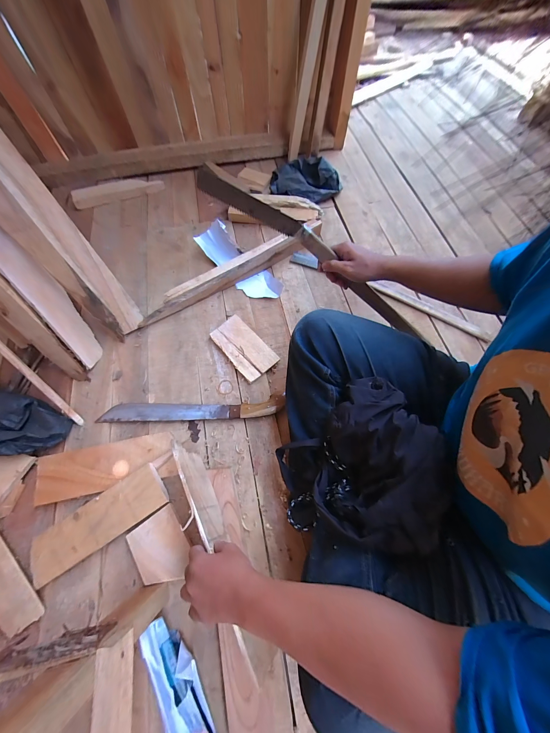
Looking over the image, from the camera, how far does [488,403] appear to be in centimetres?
29.2

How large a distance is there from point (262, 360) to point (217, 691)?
587mm

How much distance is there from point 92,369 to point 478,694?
2.608ft

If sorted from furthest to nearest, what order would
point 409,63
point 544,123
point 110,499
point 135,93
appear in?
point 409,63 → point 544,123 → point 135,93 → point 110,499

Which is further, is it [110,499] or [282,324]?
[282,324]

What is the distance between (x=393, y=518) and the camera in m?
0.320

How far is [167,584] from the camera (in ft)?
1.541

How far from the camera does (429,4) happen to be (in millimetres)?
1612

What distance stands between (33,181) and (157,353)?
420mm

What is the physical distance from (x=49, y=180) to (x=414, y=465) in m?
1.491

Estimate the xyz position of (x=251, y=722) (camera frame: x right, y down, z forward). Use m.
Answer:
(-0.034, 0.521, 0.383)

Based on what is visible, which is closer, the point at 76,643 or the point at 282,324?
the point at 76,643

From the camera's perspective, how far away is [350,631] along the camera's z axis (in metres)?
0.250

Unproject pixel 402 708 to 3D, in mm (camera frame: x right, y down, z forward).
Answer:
(100, 270, 207)

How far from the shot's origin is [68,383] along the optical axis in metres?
0.646

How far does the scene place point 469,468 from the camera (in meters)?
0.318

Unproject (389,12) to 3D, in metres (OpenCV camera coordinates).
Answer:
(0.699, -2.166, 1.602)

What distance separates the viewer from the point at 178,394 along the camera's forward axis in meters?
0.631

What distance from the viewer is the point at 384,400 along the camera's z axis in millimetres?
397

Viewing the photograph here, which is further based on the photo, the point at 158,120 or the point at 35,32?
the point at 158,120

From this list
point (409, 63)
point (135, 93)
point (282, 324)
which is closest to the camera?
point (282, 324)

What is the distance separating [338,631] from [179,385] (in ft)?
1.743

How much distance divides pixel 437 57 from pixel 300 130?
3.959 ft
